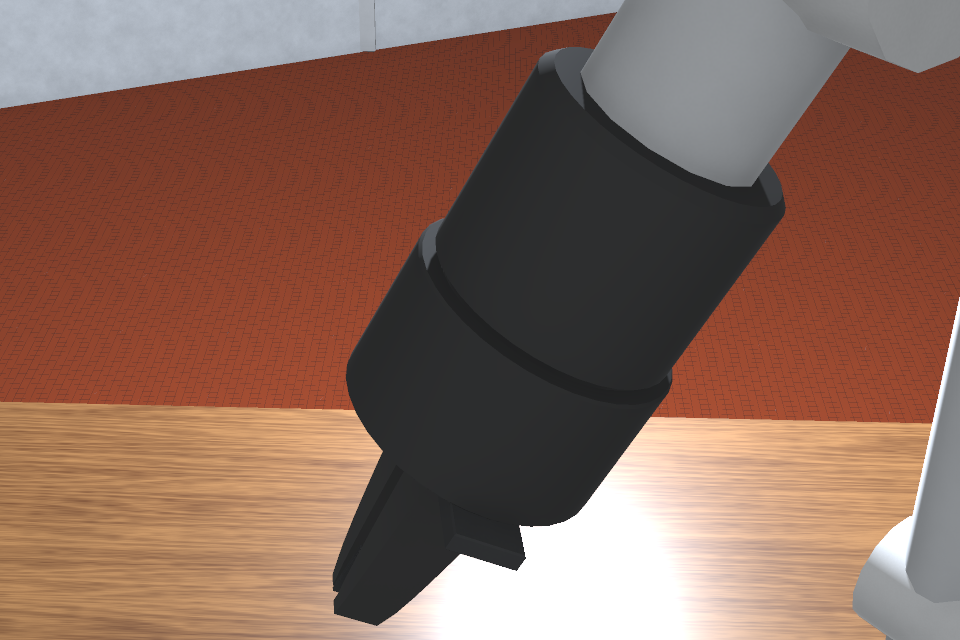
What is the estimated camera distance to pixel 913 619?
768mm

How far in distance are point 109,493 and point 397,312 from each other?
0.745 metres

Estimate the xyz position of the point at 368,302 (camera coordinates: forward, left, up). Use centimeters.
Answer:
(277.3, 22.1, 3.5)

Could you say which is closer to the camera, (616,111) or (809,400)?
(616,111)

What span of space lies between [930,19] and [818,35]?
0.081 feet

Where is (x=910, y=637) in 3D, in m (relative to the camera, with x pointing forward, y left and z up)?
(0.774, -0.238, -0.175)

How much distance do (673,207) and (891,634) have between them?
535 mm

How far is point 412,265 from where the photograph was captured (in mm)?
375

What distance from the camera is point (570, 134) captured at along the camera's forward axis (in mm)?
333

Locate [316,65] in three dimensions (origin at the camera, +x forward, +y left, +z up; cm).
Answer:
(375.9, 43.9, 68.3)

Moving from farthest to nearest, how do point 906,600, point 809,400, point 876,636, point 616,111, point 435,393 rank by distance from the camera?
point 809,400 > point 876,636 > point 906,600 > point 435,393 > point 616,111

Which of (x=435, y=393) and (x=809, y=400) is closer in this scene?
(x=435, y=393)

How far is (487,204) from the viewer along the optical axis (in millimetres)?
353

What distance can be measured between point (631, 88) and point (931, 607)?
52.1 centimetres

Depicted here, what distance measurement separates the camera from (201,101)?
355.5 cm

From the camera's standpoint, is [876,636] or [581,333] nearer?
[581,333]

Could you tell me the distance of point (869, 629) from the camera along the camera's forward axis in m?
0.953

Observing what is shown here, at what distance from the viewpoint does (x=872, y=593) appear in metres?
0.786

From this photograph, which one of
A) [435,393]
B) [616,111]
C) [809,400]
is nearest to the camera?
[616,111]

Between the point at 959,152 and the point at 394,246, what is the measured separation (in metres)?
1.421

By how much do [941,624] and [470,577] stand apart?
13.67 inches

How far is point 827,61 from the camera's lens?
32.9 centimetres

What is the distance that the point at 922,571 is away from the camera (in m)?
0.758
